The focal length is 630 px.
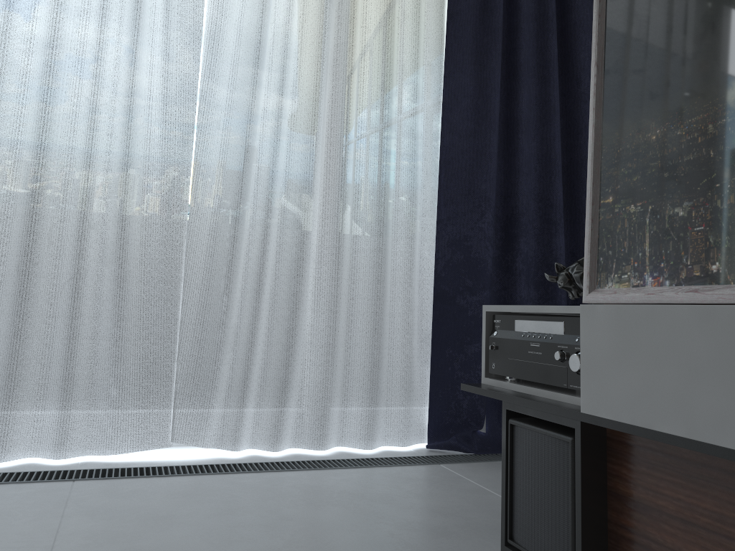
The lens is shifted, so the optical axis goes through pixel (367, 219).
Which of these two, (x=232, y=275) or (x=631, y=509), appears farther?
(x=232, y=275)

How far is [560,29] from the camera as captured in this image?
2.74m

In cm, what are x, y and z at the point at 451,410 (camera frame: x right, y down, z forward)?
(31, 70, 232)

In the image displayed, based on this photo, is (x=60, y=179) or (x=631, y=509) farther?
(x=60, y=179)

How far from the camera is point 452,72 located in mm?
2470

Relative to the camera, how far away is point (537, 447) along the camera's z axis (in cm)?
121

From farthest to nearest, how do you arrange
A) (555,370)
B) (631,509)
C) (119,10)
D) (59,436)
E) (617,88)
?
(119,10), (59,436), (555,370), (617,88), (631,509)

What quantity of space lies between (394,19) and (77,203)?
129 cm

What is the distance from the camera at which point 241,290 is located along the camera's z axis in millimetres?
2129

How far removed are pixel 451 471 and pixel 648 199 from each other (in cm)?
124

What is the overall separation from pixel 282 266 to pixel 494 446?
1.01 metres

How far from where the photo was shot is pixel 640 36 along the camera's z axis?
1.11 metres

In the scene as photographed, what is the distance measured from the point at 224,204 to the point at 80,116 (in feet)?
1.72

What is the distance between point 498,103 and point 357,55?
58 cm

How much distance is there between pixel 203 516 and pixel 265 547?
0.24 m

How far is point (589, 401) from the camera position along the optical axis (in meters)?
1.09

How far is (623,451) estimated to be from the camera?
3.54 feet

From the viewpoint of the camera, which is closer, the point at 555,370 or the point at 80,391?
the point at 555,370

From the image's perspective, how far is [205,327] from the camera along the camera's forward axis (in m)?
2.06

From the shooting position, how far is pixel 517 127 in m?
2.53

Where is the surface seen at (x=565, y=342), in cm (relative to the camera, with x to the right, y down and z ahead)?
(39, 24, 126)

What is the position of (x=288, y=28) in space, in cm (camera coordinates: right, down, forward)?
(-28, -68, 226)

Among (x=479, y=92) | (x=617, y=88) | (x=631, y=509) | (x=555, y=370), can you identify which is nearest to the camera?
(x=631, y=509)
